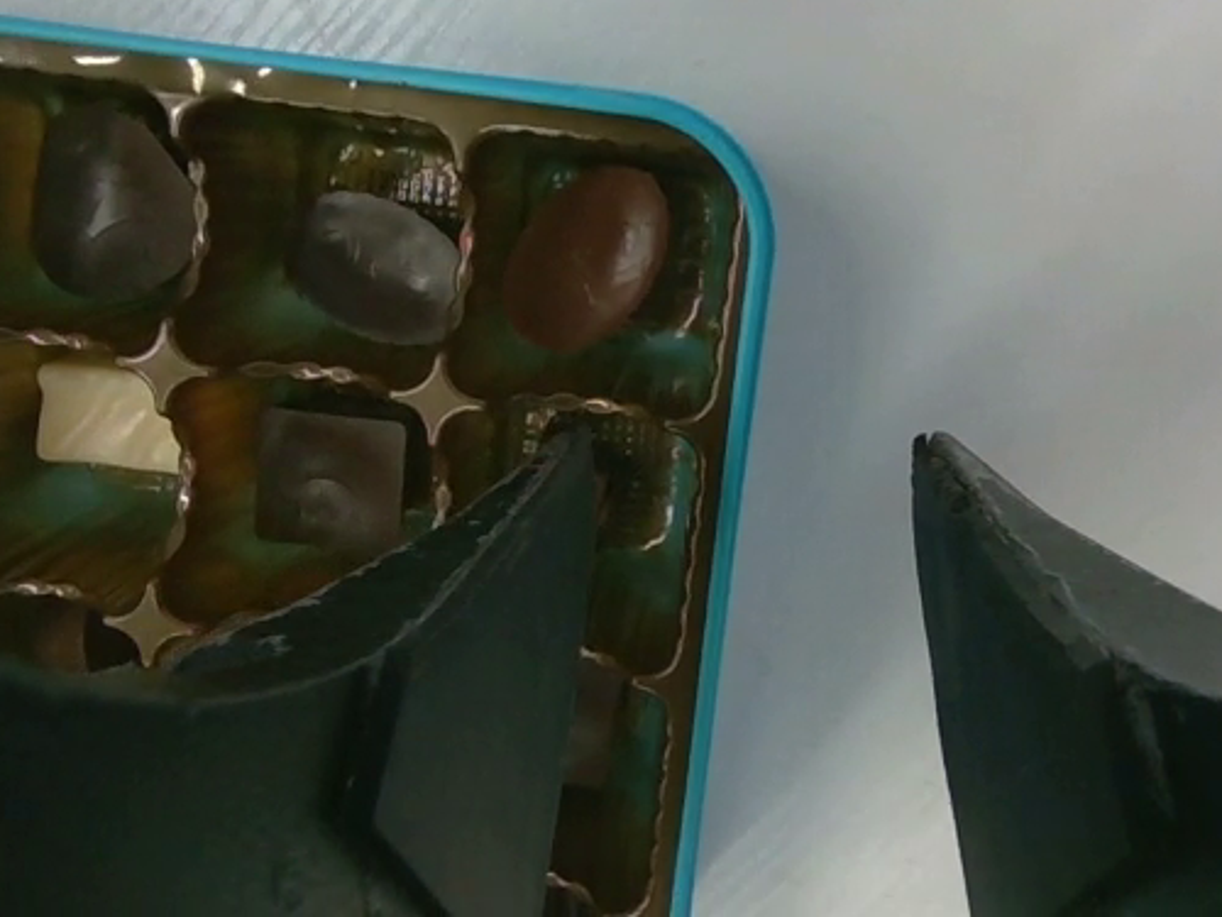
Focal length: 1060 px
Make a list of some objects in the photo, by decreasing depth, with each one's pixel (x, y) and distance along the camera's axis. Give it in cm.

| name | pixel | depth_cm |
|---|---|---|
| white chocolate piece | [91, 414] | 17.6 |
| dark round chocolate | [375, 265] | 17.0 |
| brown oval chocolate | [587, 257] | 16.5 |
| dark round chocolate | [113, 218] | 16.5 |

